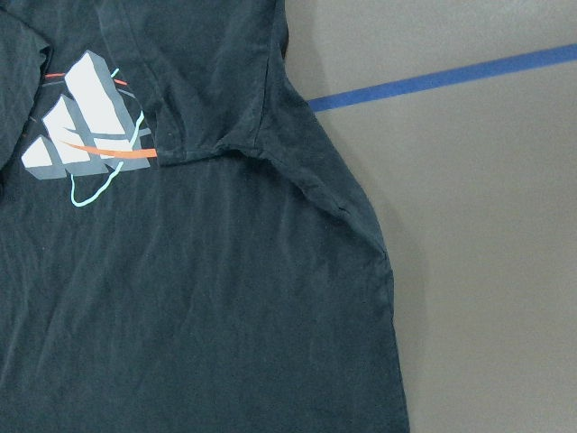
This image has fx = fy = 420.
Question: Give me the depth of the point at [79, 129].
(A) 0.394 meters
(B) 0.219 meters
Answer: (A)

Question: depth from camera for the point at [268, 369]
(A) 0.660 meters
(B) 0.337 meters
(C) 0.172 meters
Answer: (B)

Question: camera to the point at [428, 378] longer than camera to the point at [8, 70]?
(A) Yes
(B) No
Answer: (B)

